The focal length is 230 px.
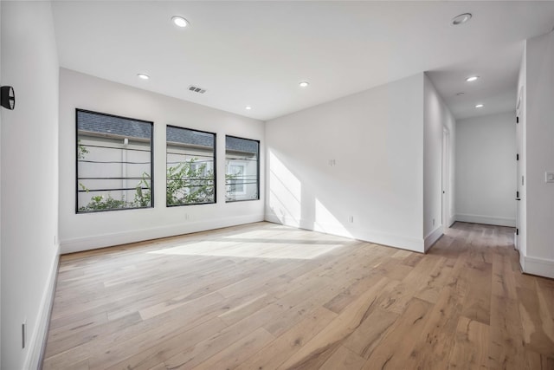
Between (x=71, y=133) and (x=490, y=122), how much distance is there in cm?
890

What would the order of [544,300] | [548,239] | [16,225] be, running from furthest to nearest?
[548,239], [544,300], [16,225]

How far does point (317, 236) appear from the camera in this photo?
15.2ft

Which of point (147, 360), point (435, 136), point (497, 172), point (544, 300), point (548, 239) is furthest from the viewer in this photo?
point (497, 172)

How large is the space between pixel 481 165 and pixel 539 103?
3880mm

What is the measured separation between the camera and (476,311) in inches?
78.8

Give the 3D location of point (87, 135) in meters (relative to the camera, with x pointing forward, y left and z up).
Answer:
(4.91, 4.08, 1.06)

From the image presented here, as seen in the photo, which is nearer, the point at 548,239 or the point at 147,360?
the point at 147,360

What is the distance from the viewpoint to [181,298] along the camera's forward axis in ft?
7.27

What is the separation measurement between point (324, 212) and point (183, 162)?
11.1 ft

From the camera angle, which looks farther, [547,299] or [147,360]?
[547,299]

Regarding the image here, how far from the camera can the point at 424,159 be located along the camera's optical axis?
3586 millimetres

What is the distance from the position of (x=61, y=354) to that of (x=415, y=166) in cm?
442

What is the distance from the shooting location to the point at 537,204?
271 centimetres

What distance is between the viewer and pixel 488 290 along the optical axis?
2.37 metres

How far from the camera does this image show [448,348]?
1554 millimetres

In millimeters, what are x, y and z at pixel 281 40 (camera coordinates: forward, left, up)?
(2727, -57, 1732)

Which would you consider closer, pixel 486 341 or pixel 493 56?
pixel 486 341

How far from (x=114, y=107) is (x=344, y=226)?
4.69m

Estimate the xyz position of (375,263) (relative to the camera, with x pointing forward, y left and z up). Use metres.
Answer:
(3.12, -1.35, -1.08)

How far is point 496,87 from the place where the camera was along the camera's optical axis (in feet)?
13.4

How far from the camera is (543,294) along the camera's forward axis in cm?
229

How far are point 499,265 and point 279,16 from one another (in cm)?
414
